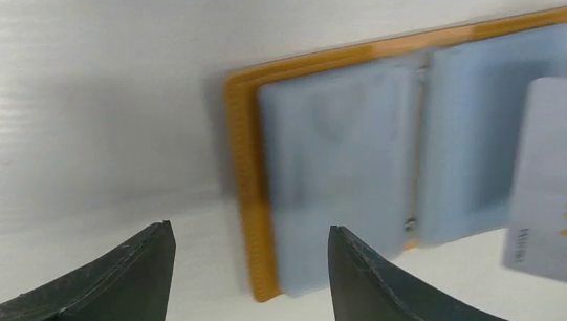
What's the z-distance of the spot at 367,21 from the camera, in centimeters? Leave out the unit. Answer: 16.6
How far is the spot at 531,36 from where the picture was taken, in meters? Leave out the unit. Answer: 0.183
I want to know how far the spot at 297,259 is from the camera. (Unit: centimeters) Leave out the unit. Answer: 18.6
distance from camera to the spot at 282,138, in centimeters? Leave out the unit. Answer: 15.9
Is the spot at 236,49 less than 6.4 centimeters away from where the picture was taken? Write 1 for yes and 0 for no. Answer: 0
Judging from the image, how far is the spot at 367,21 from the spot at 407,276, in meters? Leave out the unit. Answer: 0.101
